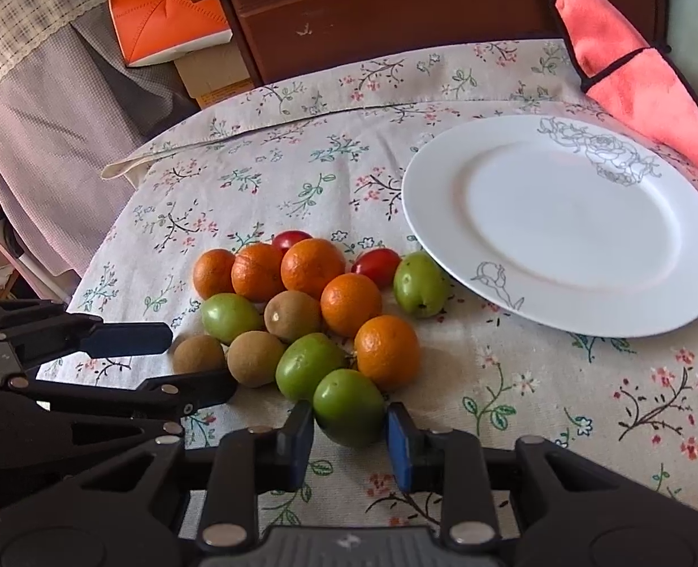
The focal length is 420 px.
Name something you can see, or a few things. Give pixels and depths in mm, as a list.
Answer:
- worktop [580, 412]: 153 mm

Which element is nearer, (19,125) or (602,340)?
(602,340)

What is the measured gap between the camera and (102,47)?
43.3 cm

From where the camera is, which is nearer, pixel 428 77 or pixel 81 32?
pixel 428 77

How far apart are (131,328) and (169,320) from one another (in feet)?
0.17

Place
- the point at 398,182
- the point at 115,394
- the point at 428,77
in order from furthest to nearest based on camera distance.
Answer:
the point at 428,77 → the point at 398,182 → the point at 115,394

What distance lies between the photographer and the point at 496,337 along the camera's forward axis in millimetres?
186

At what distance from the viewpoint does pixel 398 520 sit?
0.14 metres

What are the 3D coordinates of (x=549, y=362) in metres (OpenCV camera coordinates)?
(0.090, 0.034, 0.172)

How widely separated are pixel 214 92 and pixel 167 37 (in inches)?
5.06

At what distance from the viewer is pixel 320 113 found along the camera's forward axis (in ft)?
1.25

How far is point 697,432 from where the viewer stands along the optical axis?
0.13 m

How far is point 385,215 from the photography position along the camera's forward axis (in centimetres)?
26.2

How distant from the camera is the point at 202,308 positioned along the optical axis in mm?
219

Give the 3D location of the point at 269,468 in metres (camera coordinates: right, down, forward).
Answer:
(-0.019, 0.043, 0.091)

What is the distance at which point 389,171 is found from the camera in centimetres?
29.0

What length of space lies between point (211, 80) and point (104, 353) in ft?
1.54

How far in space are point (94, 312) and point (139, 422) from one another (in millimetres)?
198
